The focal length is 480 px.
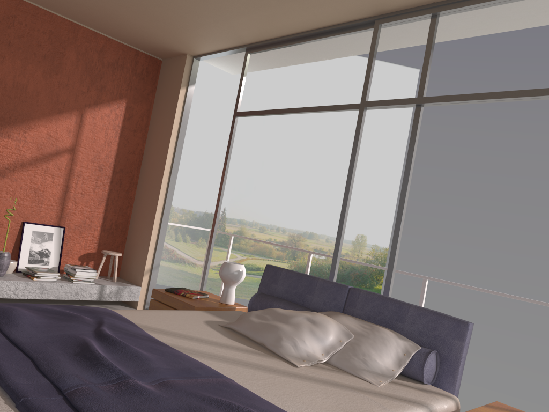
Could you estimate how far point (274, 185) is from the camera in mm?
22916

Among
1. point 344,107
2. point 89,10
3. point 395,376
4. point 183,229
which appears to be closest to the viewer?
point 395,376

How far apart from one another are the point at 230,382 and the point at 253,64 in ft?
14.8

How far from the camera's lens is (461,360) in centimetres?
262

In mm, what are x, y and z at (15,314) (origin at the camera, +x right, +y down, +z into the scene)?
(-1251, 523, 2300)

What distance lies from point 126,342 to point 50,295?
10.5 ft

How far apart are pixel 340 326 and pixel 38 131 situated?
418 cm

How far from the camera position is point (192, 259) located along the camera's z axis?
2245 centimetres

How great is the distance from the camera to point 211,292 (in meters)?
22.5

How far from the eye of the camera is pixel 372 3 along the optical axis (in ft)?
12.4

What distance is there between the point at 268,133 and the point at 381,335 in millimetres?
20704

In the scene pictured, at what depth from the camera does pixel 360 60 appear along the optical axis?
23.5 metres

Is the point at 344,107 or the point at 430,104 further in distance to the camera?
the point at 344,107

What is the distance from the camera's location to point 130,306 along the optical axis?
5804 mm

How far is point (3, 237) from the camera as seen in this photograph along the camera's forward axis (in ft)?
16.8

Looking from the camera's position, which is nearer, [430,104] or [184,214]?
[430,104]

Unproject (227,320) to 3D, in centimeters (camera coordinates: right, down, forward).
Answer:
(-33, 79, 329)

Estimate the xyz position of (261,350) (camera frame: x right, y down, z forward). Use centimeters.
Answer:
(-7, 81, 268)

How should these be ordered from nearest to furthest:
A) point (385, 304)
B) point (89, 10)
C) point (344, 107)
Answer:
point (385, 304), point (344, 107), point (89, 10)

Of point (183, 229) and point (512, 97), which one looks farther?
point (183, 229)

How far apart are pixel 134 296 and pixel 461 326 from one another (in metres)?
4.04

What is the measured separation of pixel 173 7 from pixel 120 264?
324cm

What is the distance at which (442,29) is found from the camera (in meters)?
4.01
